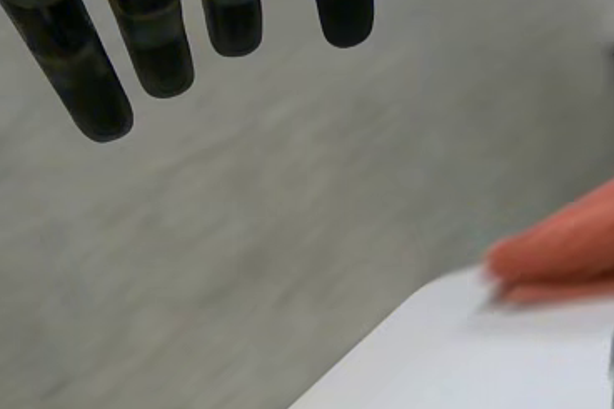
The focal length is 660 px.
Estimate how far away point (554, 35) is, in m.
1.38
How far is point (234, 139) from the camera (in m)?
0.78
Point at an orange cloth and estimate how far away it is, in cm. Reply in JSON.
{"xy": [591, 249], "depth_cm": 58.6}
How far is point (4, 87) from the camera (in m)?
0.61
